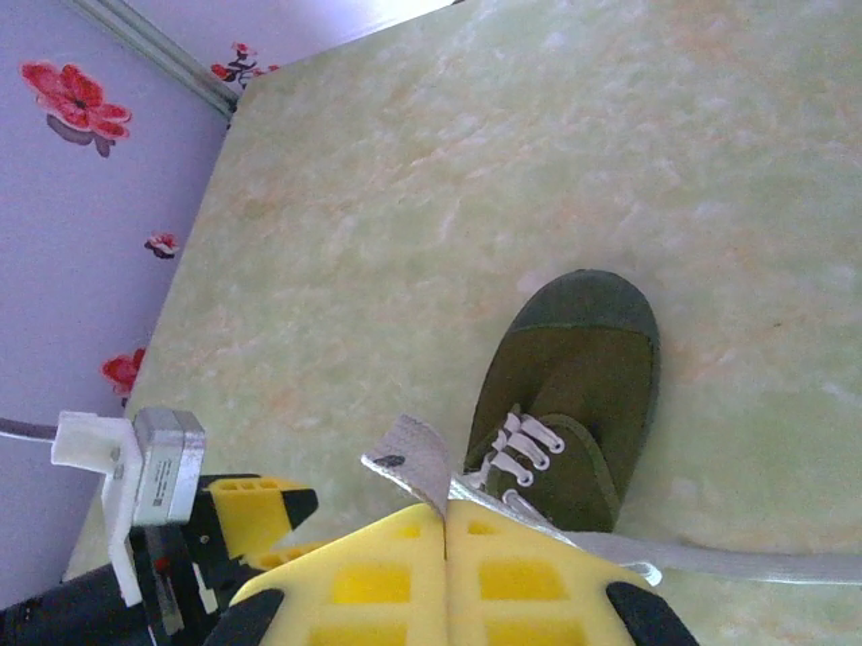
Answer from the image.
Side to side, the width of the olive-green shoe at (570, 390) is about 10 cm.
